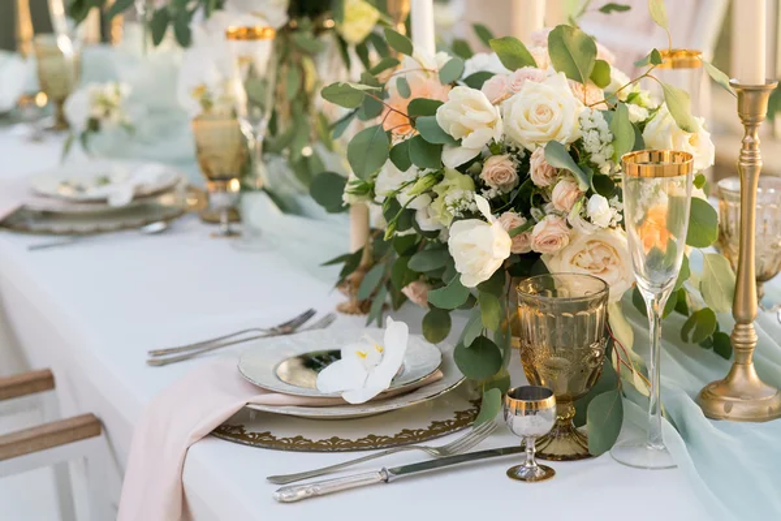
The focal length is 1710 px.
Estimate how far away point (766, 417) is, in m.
1.555
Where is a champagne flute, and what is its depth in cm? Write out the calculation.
Location: (655, 267)
Edges: (647, 468), (660, 150)
Span in pixels = √((660 - 647)² + (468 - 150)²) = 318 px
Actual span ≈ 26.5 cm
Distance from the camera = focal length · actual span / span in pixels = 1710 · 26.5 / 318 = 142.5 cm
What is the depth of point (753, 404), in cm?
156.0
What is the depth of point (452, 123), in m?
1.562
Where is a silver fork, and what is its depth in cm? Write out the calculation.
Location: (430, 450)
Edges: (266, 478), (495, 429)
Span in pixels = √((495 - 266)² + (478 - 429)²) = 234 px
Actual span ≈ 20.9 cm
Distance from the camera = focal length · actual span / span in pixels = 1710 · 20.9 / 234 = 152.7 cm
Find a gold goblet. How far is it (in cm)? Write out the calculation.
Location: (562, 349)
Edges: (562, 274), (565, 460)
Span in pixels = √((565 - 562)² + (460 - 274)²) = 186 px
Actual span ≈ 16.2 cm
Distance from the camera = focal length · actual span / span in pixels = 1710 · 16.2 / 186 = 148.9 cm
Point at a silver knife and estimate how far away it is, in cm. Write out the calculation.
Location: (383, 474)
Edges: (274, 498), (523, 448)
Span in pixels = √((523 - 274)² + (498 - 448)²) = 254 px
Actual span ≈ 21.6 cm
Distance from the camera = focal length · actual span / span in pixels = 1710 · 21.6 / 254 = 145.4 cm
